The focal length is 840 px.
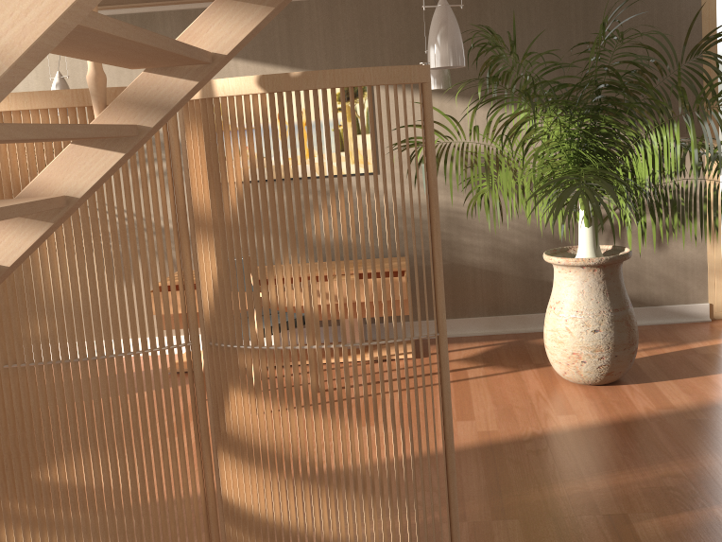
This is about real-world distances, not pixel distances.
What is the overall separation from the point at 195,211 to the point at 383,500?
40.2 inches

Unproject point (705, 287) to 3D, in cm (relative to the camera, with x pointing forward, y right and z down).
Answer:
(572, 239, 11)

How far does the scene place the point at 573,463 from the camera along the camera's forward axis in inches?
141

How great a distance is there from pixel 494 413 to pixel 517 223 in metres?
1.86

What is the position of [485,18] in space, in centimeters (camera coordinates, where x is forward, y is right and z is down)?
(553, 83, -170)

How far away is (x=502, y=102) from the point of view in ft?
18.4

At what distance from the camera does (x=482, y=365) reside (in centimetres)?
513

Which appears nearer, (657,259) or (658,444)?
(658,444)

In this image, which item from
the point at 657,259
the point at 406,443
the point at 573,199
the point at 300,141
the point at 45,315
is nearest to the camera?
the point at 300,141

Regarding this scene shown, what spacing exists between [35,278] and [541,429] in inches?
97.3

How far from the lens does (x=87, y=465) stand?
257cm

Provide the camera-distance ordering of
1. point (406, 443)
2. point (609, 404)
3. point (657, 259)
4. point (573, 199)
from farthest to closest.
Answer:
point (657, 259) → point (609, 404) → point (406, 443) → point (573, 199)

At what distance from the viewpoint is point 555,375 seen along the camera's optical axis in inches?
189

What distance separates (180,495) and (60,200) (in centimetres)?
101

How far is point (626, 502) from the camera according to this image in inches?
125

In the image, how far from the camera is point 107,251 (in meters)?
2.49

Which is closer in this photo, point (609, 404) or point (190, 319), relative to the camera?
point (190, 319)

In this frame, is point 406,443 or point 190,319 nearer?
point 190,319

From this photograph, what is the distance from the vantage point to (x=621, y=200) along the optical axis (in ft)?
14.2

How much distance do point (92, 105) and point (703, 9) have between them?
4.46m

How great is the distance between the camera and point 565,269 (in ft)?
14.7

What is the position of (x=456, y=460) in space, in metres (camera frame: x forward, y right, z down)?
(3.73, 0.43, 0.84)

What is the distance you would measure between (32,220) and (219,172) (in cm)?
52
